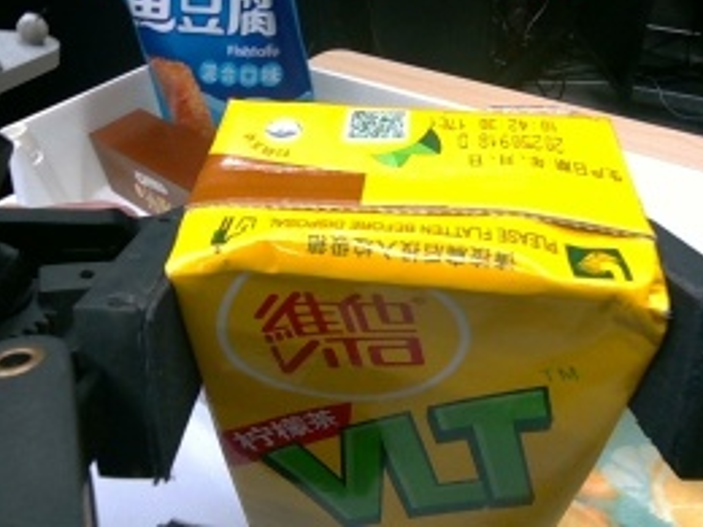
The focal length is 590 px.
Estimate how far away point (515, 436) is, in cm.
8.5
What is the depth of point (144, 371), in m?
0.064
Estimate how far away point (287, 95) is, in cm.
40.2
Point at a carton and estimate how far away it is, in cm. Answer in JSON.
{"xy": [423, 285], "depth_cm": 6.5}
